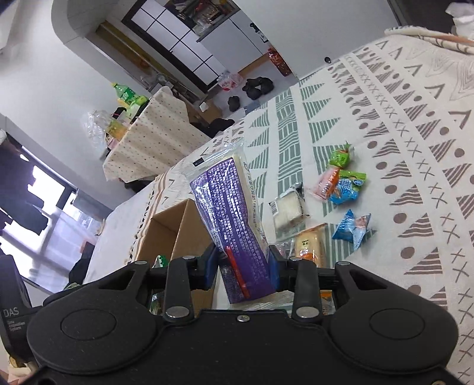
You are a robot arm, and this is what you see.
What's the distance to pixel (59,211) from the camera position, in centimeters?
214.6 cm.
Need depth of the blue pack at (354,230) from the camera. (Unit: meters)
0.227 m.
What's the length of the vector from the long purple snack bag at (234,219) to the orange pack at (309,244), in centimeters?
16.4 cm.
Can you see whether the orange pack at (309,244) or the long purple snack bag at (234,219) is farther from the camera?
The orange pack.
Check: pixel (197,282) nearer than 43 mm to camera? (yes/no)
No.
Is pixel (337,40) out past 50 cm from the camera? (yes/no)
Yes.
